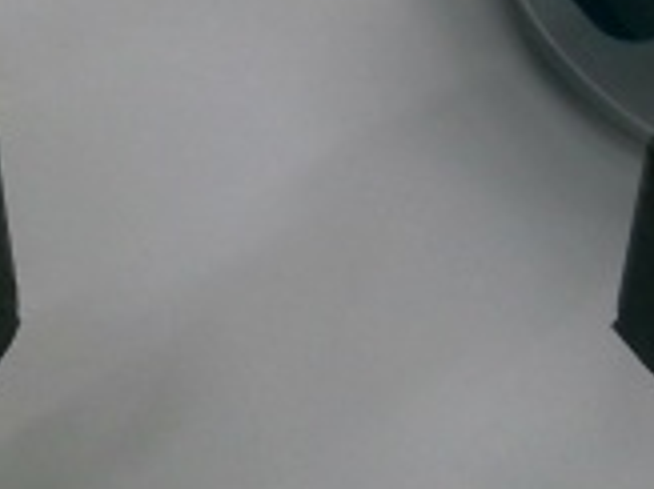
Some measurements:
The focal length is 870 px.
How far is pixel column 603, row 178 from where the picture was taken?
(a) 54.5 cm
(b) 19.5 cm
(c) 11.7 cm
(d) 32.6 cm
(b)
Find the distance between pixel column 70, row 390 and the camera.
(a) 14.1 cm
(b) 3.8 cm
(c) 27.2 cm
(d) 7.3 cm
(a)
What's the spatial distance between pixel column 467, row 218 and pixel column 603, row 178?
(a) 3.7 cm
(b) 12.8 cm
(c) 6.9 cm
(a)
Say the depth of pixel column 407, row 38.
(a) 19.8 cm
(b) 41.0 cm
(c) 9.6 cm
(a)
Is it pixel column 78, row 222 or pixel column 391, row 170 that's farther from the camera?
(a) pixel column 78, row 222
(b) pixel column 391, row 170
(b)
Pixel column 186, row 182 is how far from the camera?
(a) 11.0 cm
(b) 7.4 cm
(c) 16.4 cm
(c)
